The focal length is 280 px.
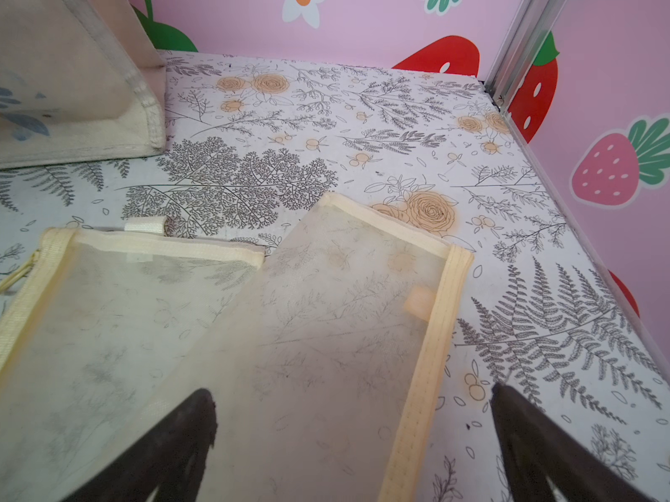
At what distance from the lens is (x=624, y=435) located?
0.491 ft

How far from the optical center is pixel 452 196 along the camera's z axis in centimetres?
24.2

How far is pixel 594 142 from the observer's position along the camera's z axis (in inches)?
10.58

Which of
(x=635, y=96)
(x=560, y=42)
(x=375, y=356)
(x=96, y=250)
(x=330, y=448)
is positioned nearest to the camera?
(x=330, y=448)

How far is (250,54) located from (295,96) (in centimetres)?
12.9

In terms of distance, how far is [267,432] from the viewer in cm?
13.2

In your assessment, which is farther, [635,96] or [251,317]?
[635,96]

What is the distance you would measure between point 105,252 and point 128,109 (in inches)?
4.76

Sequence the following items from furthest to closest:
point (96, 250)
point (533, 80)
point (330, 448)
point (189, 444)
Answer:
point (533, 80) → point (96, 250) → point (330, 448) → point (189, 444)

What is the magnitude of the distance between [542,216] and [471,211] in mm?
69

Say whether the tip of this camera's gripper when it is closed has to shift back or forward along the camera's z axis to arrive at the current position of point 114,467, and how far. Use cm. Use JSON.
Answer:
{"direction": "back", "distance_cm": 2.9}

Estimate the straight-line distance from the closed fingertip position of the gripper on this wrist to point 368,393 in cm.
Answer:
5.2

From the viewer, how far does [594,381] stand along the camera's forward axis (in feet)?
0.539

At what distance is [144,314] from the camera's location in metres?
0.160

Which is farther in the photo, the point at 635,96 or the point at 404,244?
the point at 635,96

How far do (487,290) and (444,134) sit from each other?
17.5 cm

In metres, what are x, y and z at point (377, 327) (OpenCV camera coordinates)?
(0.025, 0.040, 0.159)

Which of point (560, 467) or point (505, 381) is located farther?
point (505, 381)

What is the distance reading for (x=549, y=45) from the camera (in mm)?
317

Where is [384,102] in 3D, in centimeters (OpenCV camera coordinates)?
(5.8, -15.8, 31.6)

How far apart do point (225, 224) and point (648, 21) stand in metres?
0.397

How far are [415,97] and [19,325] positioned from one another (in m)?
0.374

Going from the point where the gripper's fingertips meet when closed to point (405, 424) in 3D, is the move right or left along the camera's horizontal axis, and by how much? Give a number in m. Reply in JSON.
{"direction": "right", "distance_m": 0.025}

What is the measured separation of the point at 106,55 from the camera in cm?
19.5

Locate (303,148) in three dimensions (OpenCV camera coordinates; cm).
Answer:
(-2.8, -8.9, 26.1)

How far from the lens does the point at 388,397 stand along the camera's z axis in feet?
0.470

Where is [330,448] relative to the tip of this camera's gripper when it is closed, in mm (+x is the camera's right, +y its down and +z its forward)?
(-8, 35, 34)
